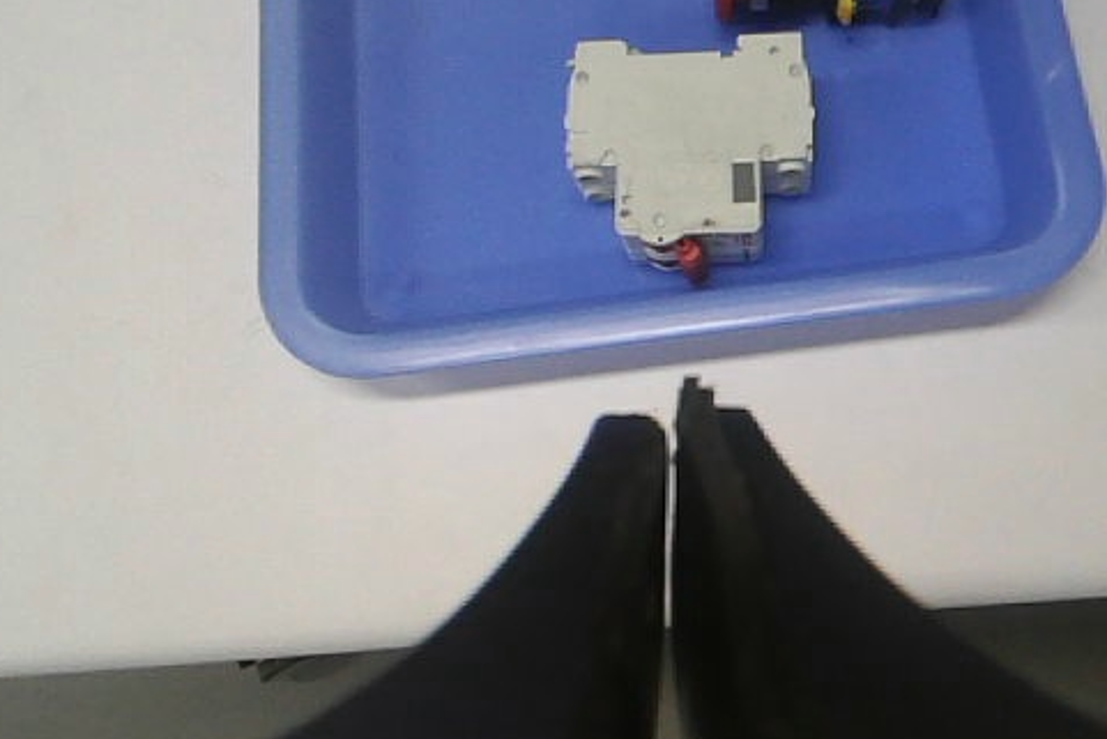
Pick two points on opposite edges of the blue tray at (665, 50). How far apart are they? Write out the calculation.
Real size ≈ 26.3 cm
Endpoints: (263, 50), (1071, 50)
Size in pixels = 1071 − 263 = 808 px
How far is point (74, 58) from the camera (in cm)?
42.4
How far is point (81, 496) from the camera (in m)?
0.373
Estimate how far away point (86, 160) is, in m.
0.411
